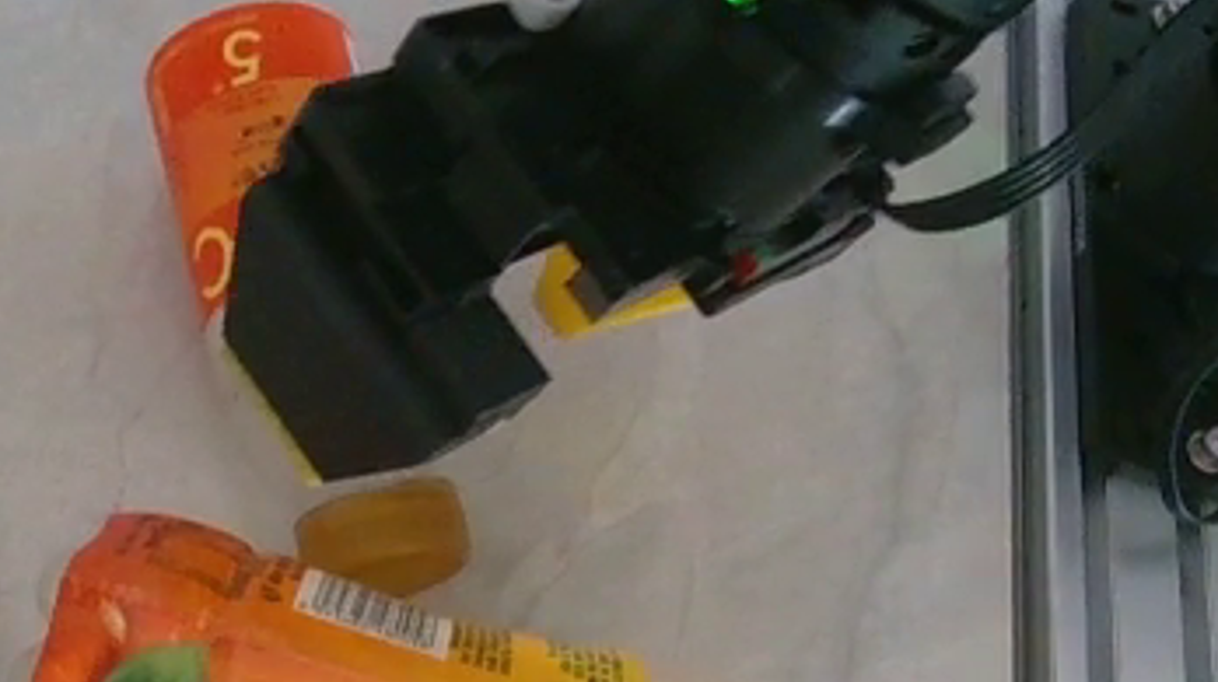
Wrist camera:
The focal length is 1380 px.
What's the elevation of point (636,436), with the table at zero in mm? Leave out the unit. 0
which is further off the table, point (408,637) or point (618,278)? point (618,278)
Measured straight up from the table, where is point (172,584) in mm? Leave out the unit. 63
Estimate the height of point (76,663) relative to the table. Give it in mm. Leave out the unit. 57
